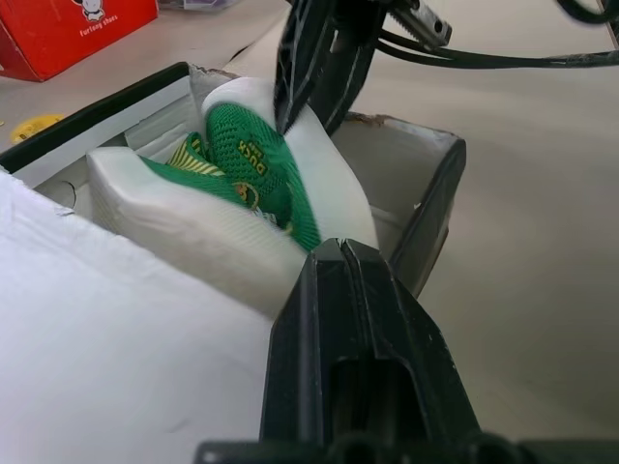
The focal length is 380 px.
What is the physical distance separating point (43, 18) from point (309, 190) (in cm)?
37.1

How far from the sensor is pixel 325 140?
0.14m

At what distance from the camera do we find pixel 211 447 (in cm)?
5.2

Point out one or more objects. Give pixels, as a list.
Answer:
- shoes (243, 184)

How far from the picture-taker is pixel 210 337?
3.58 inches

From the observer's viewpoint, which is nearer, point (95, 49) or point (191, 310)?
point (191, 310)

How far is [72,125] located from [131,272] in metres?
0.09

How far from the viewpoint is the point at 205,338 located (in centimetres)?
9.1

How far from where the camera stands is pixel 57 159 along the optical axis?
0.15m

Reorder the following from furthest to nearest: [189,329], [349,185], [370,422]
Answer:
[349,185], [189,329], [370,422]

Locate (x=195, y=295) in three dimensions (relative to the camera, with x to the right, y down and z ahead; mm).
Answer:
(-29, 16, 98)

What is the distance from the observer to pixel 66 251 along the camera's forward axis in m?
0.11

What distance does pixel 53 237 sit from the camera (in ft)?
0.36

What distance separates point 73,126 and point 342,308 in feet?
0.47

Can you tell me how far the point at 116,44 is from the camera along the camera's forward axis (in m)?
0.41

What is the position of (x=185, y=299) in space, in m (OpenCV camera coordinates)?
(-0.032, 0.017, 0.097)

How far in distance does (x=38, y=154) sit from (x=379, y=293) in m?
0.14

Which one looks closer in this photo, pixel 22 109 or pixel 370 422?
pixel 370 422
